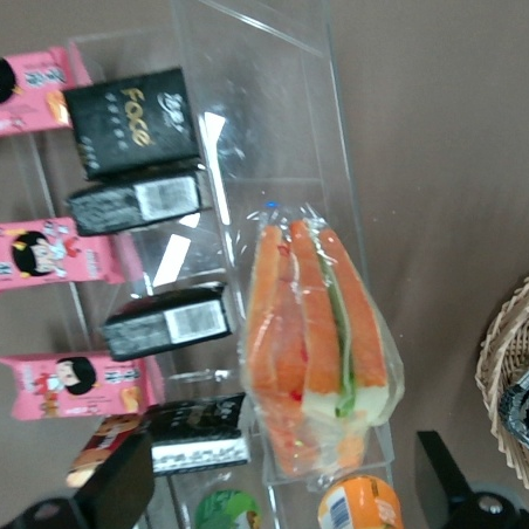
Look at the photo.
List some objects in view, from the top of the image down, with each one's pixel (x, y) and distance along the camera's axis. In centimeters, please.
1. black snack box: [122, 125], 26.1 cm
2. black snack box: [148, 199], 24.8 cm
3. black snack box: [165, 322], 26.3 cm
4. bagged sandwich: [322, 368], 15.8 cm
5. black snack box: [203, 433], 28.1 cm

